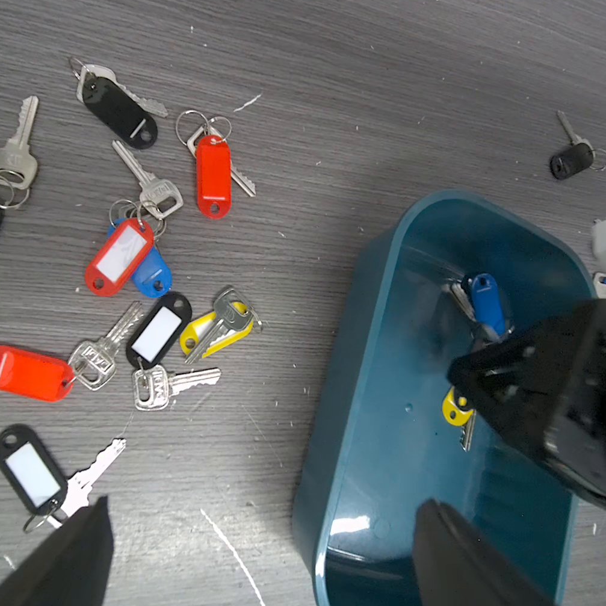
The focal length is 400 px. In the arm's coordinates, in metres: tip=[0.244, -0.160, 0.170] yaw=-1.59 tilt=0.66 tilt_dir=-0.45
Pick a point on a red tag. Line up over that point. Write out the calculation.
Red tag: pixel (215, 160)
Going straight down, the gripper lands at: (174, 425)
Gap right in the picture ≈ 0.021 m
Gap up in the picture ≈ 0.155 m
Picture right, in the arm's axes = (cos(yaw), sin(yaw)) = (cos(-1.59), sin(-1.59)) = (-0.019, -1.000)
Picture up, in the arm's axes = (-sin(yaw), cos(yaw)) = (1.000, -0.019)
Move = gap right * picture right + gap up * picture up = 0.021 * (-0.019, -1.000) + 0.155 * (1.000, -0.019) = (0.155, -0.024) m
Goal = tip + move = (0.244, -0.160) + (0.155, -0.024) = (0.399, -0.184) m
Distance to move = sqrt(0.155^2 + (-0.024)^2) = 0.157 m
Lined up before the move (within 0.02 m)? 0.157 >= 0.02, so no
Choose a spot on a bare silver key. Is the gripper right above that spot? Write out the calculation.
Bare silver key: pixel (94, 355)
Going straight down, the gripper lands at: (174, 425)
Gap right in the picture ≈ -0.047 m
Gap up in the picture ≈ 0.040 m
Picture right, in the arm's axes = (cos(yaw), sin(yaw)) = (cos(-1.59), sin(-1.59)) = (-0.019, -1.000)
Picture up, in the arm's axes = (-sin(yaw), cos(yaw)) = (1.000, -0.019)
Move = gap right * picture right + gap up * picture up = -0.047 * (-0.019, -1.000) + 0.040 * (1.000, -0.019) = (0.041, 0.046) m
Goal = tip + move = (0.244, -0.160) + (0.041, 0.046) = (0.285, -0.114) m
Distance to move = sqrt(0.041^2 + 0.046^2) = 0.062 m
Lined up (within 0.02 m)? 0.062 >= 0.02, so no
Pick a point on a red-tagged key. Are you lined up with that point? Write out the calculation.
Red-tagged key: pixel (26, 373)
Going straight down, the gripper lands at: (174, 425)
Gap right in the picture ≈ -0.082 m
Gap up in the picture ≈ 0.031 m
Picture right, in the arm's axes = (cos(yaw), sin(yaw)) = (cos(-1.59), sin(-1.59)) = (-0.019, -1.000)
Picture up, in the arm's axes = (-sin(yaw), cos(yaw)) = (1.000, -0.019)
Move = gap right * picture right + gap up * picture up = -0.082 * (-0.019, -1.000) + 0.031 * (1.000, -0.019) = (0.033, 0.081) m
Goal = tip + move = (0.244, -0.160) + (0.033, 0.081) = (0.277, -0.079) m
Distance to move = sqrt(0.033^2 + 0.081^2) = 0.087 m
Lined up (within 0.02 m)? 0.087 >= 0.02, so no
